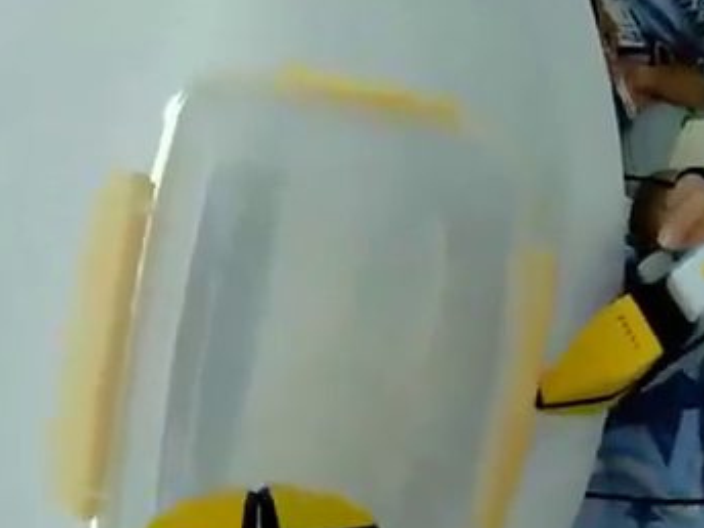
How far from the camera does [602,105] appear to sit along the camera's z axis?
0.252 meters

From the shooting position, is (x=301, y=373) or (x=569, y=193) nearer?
(x=301, y=373)

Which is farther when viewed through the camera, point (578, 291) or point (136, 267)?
point (578, 291)

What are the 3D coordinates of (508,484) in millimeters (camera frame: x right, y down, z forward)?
(92, 115, 204)

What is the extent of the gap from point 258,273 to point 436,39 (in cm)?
17.3

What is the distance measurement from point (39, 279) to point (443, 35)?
0.867ft

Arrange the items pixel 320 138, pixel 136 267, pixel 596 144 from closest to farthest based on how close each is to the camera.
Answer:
1. pixel 136 267
2. pixel 320 138
3. pixel 596 144

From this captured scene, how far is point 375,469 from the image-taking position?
0.192 meters

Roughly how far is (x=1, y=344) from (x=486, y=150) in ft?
0.915

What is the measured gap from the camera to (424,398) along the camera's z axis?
0.200 meters

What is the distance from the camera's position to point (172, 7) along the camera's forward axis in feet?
0.677

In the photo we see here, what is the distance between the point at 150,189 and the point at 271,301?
3.16 inches

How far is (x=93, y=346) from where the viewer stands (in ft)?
0.573

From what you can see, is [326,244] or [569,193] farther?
[569,193]

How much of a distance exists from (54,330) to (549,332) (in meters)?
0.257

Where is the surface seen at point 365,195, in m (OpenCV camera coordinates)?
(0.007, -0.033, 0.208)

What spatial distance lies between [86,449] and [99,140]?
0.159m

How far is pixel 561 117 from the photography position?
241 mm

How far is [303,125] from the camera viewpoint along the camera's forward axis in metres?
0.208

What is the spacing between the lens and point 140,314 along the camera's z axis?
0.181 m

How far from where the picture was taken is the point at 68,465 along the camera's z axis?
16.3 cm

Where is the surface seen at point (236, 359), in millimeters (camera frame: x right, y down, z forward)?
(-51, 43, 187)

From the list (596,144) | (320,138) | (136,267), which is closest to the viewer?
(136,267)
